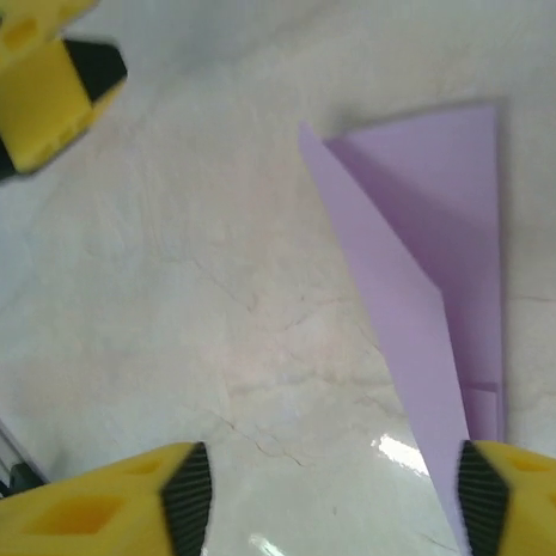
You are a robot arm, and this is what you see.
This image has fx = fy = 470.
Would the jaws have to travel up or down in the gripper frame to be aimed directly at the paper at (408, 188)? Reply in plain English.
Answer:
To aim directly at the paper at (408, 188), the end effector must shift, in its own frame, up.
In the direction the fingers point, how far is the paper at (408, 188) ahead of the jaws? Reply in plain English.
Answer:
Along the gripper's pointing direction, the paper at (408, 188) lies ahead of the fingertips by 126 millimeters.
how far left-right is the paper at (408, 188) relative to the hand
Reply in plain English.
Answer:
Compared with the fingertips, the paper at (408, 188) sits off to the side by 32 millimeters to the right.
